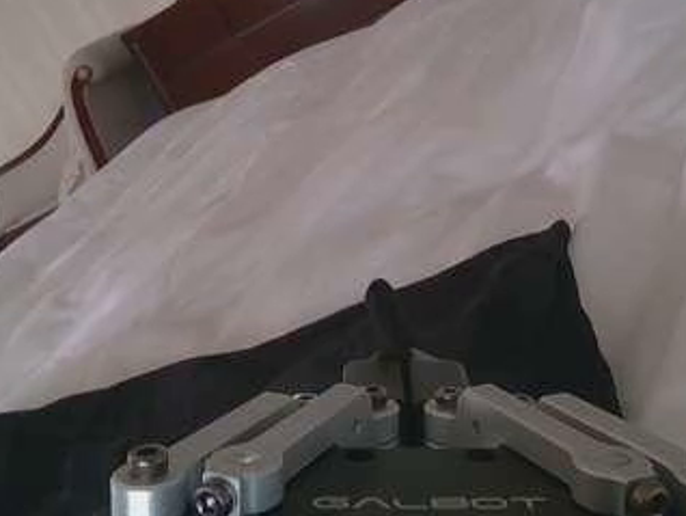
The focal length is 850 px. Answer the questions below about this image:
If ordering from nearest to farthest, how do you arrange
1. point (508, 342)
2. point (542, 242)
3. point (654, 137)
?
point (508, 342), point (542, 242), point (654, 137)

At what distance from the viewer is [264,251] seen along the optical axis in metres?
0.630

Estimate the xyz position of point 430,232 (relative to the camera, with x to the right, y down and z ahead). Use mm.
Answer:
(54, -17, 525)

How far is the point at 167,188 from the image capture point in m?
1.093

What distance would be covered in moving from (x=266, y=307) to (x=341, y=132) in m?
0.343

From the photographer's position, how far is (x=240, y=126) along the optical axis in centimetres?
118.9

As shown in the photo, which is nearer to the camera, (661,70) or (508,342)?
(508,342)

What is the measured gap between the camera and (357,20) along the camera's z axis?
10.224 ft

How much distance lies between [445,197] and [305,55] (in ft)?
3.537

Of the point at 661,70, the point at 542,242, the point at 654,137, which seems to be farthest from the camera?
the point at 661,70

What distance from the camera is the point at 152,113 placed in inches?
137.08

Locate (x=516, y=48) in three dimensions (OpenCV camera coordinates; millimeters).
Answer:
(159, -192, 757)

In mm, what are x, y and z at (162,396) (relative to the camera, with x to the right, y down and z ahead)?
(-93, 71, 449)

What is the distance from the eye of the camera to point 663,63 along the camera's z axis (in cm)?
54.5

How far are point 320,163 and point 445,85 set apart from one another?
137 mm

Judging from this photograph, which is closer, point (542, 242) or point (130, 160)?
point (542, 242)

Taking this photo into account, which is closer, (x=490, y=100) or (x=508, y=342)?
(x=508, y=342)

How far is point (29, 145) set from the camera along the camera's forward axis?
13.091ft

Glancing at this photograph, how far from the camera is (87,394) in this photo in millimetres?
483

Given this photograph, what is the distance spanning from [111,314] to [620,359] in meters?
0.486

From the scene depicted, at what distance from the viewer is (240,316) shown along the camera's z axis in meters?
0.541

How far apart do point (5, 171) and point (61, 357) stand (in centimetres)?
355.8

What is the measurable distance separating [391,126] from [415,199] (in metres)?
0.178
